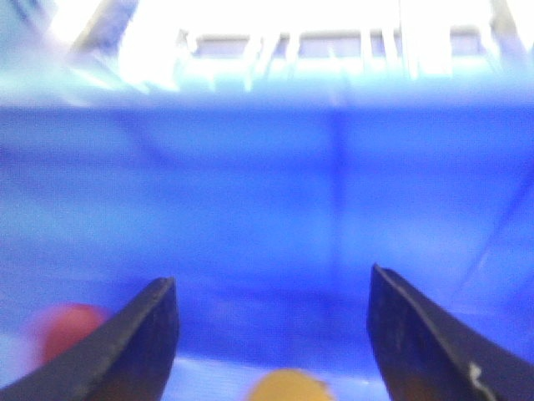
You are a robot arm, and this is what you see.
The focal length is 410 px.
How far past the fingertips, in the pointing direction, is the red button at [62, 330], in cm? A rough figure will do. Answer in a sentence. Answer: The gripper's remaining advance to be level with the red button at [62, 330] is 6 cm.
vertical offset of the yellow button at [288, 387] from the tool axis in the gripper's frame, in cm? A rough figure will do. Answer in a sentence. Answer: The TCP, moving up or down in the tool frame to center on the yellow button at [288, 387], needs to go 6 cm down.
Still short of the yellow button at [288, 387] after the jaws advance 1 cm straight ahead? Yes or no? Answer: yes
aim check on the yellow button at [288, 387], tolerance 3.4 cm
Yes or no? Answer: no
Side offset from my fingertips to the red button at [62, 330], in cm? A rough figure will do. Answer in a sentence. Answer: To line the gripper up with the red button at [62, 330], it needs to move 10 cm left.
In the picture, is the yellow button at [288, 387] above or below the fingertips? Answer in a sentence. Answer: The yellow button at [288, 387] appears below the fingertips in the picture.
